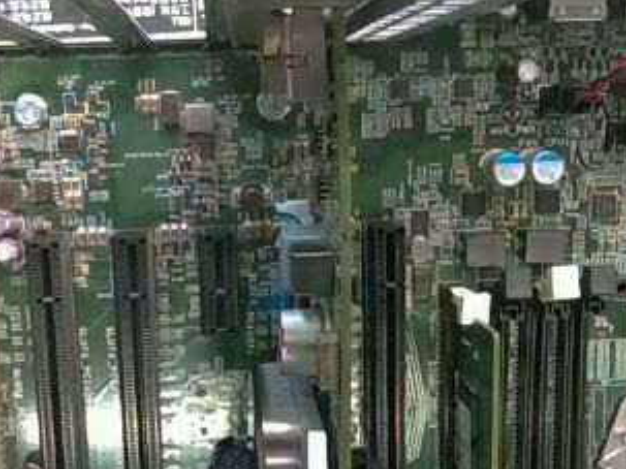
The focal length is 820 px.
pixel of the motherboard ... (585, 234)
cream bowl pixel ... No cream bowl in this image.
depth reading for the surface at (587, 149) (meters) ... 0.208
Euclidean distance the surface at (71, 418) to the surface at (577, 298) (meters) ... 0.127
